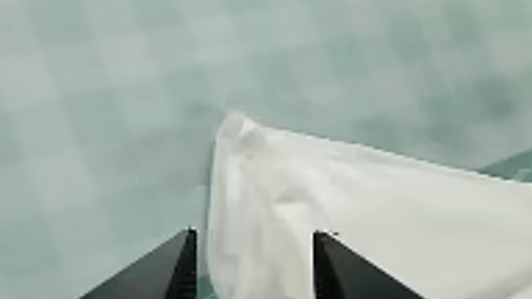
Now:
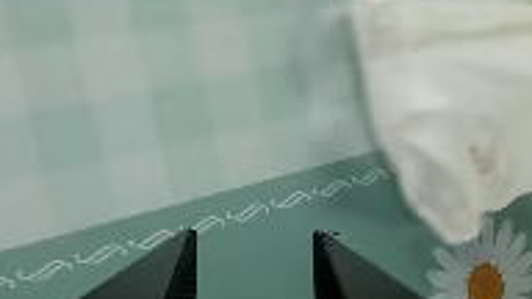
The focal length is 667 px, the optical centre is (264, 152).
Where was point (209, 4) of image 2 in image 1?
[146, 112]
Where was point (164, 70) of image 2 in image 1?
[109, 177]
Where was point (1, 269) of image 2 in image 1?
out of view
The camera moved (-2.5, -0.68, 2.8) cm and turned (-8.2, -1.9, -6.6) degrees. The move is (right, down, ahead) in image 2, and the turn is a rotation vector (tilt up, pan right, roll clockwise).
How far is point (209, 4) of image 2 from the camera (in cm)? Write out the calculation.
In image 1: (146, 112)
Lens distortion: small
With the camera's turn undone = (146, 112) rotated by (8.2, 1.9, 6.6) degrees = (178, 3)
Disparity in x = 178 - 209 = -31 px
Pixels from centre = 178 - 264 = -86 px
Depth = (focal length · move right - pixels from centre · move ahead) / disparity = (667 · (-2.5) - (-86) · 2.8) / (-31) = (-1667.5 - (-240.8)) / (-31) = -1426.7 / (-31) = 46.0 cm
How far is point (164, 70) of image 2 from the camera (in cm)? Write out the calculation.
In image 1: (109, 177)
Lens distortion: small
With the camera's turn undone = (109, 177) rotated by (8.2, 1.9, 6.6) degrees = (135, 65)
Disparity in x = 135 - 164 = -29 px
Pixels from centre = 135 - 264 = -129 px
Depth = (focal length · move right - pixels from centre · move ahead) / disparity = (667 · (-2.5) - (-129) · 2.8) / (-29) = (-1667.5 - (-361.2)) / (-29) = -1306.3 / (-29) = 45.0 cm
